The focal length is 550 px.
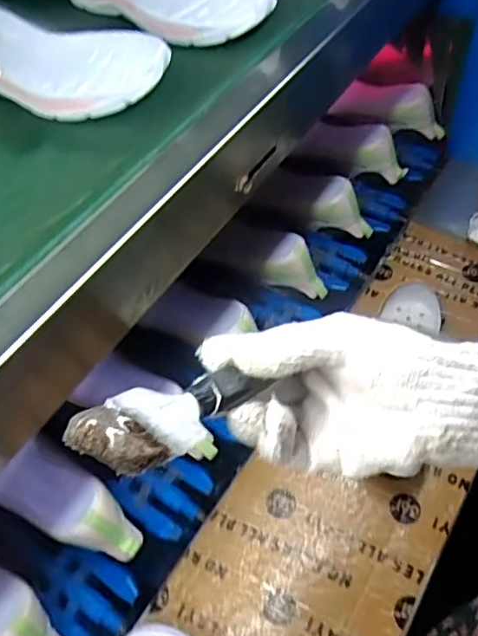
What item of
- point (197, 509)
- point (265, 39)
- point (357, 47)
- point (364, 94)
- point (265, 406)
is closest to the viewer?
point (265, 406)

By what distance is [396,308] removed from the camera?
2.369 feet

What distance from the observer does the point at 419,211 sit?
93.1 centimetres

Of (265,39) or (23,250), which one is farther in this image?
(265,39)

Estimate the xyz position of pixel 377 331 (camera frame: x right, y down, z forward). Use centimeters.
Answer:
(7.4, 0.7, 28.7)

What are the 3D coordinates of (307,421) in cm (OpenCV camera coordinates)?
(3.8, 5.6, 30.4)

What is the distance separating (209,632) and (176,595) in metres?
0.051

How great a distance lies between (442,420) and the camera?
272 millimetres

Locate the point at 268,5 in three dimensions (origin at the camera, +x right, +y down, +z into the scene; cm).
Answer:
(2.6, -27.6, 46.6)

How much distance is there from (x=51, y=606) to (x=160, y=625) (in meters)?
0.163

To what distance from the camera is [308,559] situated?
0.609 m

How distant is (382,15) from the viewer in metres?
0.692

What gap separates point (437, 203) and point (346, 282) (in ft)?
0.760

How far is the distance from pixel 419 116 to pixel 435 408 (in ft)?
2.372

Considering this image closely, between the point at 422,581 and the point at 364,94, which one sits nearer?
the point at 422,581

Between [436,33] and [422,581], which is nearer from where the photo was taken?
[422,581]

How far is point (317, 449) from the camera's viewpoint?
11.81 inches

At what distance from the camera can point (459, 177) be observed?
2.763 ft

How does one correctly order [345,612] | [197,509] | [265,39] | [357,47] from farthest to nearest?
[357,47] → [197,509] → [345,612] → [265,39]

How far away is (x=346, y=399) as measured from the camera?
0.970ft

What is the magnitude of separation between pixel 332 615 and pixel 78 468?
32.8 centimetres

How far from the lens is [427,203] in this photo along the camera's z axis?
90.8 cm

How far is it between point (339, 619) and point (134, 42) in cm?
58.7
